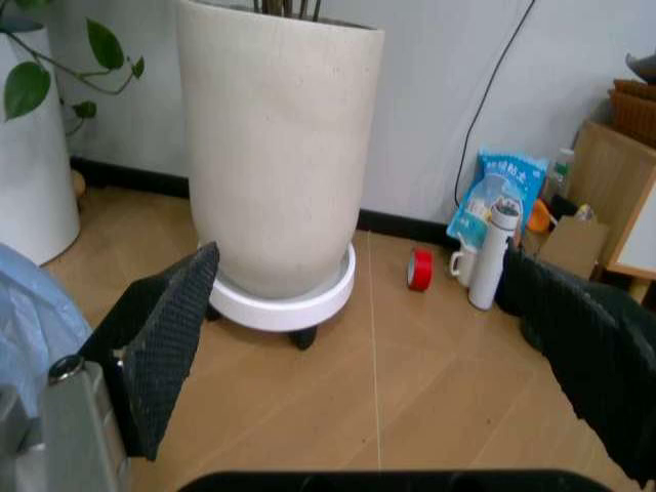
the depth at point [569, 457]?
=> ~66.1 centimetres
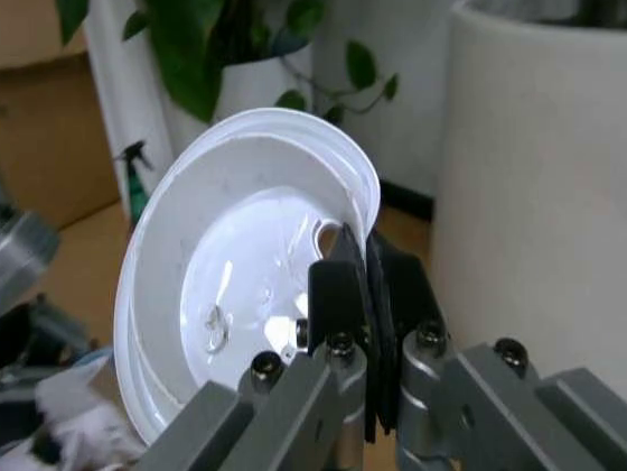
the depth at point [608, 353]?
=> ~38.1 centimetres
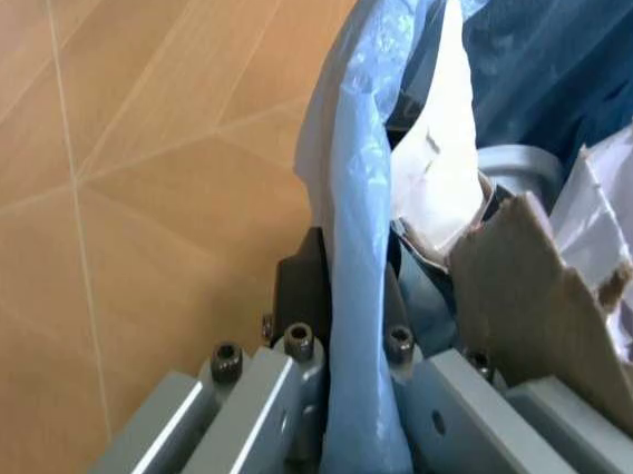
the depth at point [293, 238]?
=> ~49.0 centimetres
